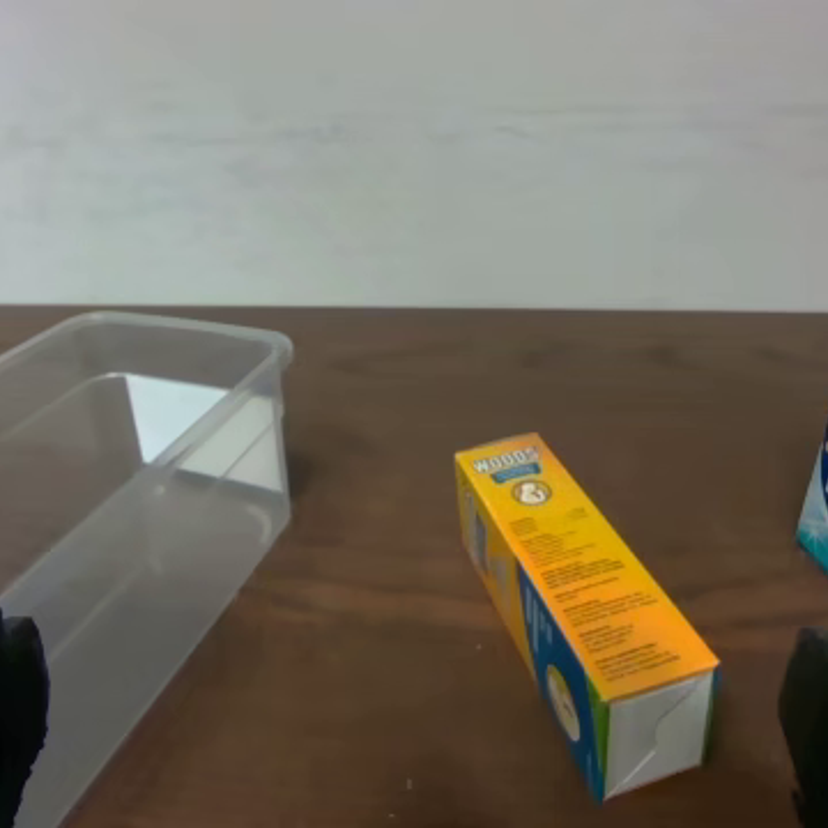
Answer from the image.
Q: Suppose a sheet of paper hides the photo's right half. Would most of the yellow box at (619, 658) be hidden?
A: Yes.
Q: Where would the yellow box at (619, 658) land, bottom or top, once the image is given a quarter-turn counterclockwise?
A: Top.
Q: Would a gripper starting at the right edge of the image have less or more risk of hitting the container at (104, 543) than one at the left edge?
A: Less.
